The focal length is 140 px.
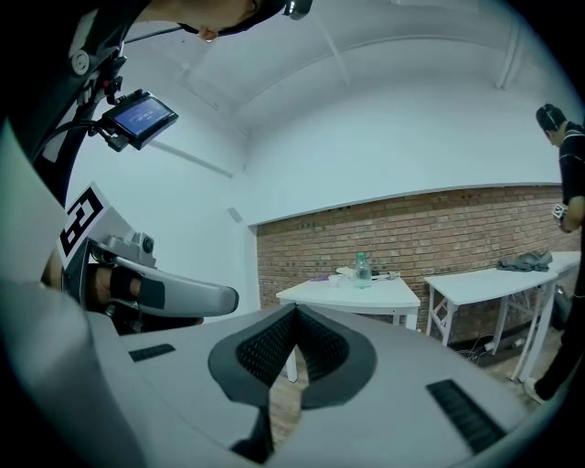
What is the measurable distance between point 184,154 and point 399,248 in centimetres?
231.1

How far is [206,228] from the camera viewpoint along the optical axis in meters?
1.368

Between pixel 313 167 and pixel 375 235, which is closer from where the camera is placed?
pixel 375 235

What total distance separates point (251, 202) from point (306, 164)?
2.753 ft

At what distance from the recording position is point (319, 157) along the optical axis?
1.280m

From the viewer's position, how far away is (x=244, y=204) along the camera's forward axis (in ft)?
5.771

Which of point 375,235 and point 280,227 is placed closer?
point 375,235

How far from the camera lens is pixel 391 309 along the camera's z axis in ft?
1.669

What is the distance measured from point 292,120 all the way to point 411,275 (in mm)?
2204

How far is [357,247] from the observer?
3.820 ft

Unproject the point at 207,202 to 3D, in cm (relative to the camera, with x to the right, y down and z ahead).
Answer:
(-102.9, -38.1, 138.9)

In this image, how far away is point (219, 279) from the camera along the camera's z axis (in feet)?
4.704

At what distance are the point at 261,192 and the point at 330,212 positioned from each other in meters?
0.881

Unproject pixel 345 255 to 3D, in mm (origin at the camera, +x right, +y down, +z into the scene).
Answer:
(435, 180, 1215)

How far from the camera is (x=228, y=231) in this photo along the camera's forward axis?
63.41 inches

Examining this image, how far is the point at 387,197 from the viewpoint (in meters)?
0.990

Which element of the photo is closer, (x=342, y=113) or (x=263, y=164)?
(x=342, y=113)

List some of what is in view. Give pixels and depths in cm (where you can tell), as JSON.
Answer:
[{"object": "brick wall", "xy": [457, 229]}, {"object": "greenish bottle", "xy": [361, 267], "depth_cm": 83.1}, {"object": "grey cloth", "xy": [524, 261]}]
